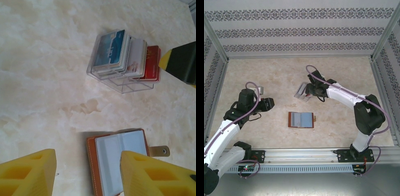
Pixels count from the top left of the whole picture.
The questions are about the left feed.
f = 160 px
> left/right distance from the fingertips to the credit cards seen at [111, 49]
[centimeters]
right 4.4 cm
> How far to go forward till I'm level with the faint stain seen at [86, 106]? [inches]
7.6 in
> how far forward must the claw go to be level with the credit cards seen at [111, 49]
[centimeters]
25.4 cm
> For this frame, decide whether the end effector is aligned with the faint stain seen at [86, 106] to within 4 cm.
no
